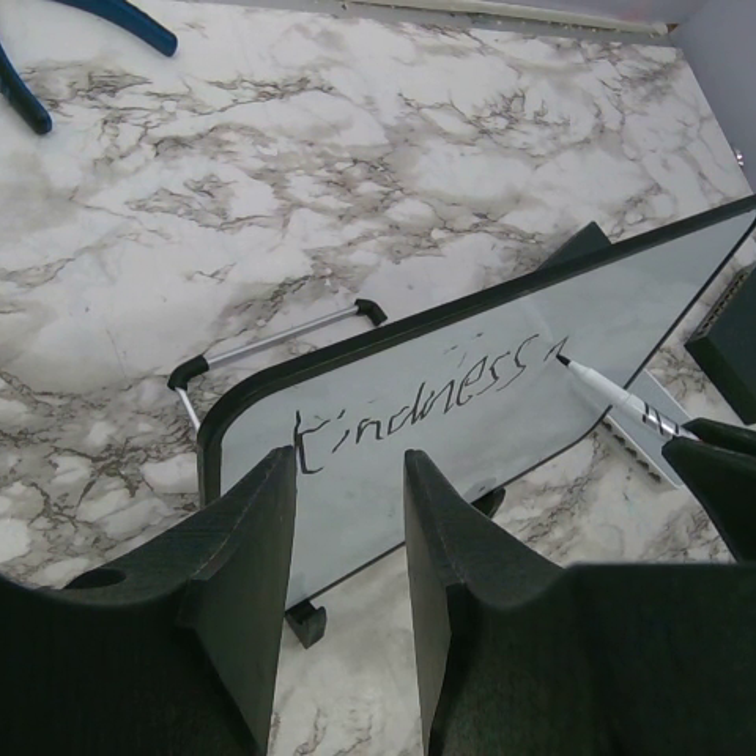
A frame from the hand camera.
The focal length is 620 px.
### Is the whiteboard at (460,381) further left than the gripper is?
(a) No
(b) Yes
a

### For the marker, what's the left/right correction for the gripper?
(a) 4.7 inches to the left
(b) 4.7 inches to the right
b

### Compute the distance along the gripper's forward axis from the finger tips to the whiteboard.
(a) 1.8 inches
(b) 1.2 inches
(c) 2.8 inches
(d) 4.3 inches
c

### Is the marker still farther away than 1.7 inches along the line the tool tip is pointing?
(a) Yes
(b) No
a

